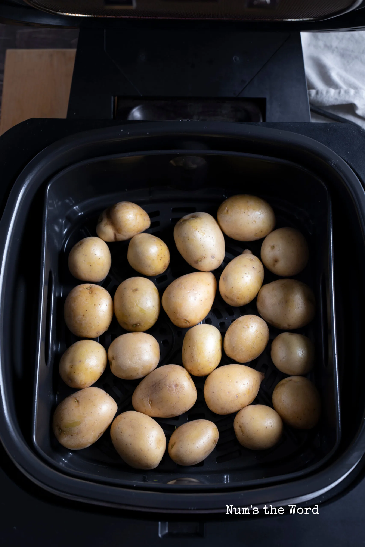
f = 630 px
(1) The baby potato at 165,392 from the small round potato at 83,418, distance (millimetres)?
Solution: 67mm.
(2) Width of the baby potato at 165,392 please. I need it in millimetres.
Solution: 40mm.
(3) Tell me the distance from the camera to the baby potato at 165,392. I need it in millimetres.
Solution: 496mm.
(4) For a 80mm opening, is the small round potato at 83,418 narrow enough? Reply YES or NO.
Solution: YES.
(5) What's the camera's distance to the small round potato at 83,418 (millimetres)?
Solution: 488mm.
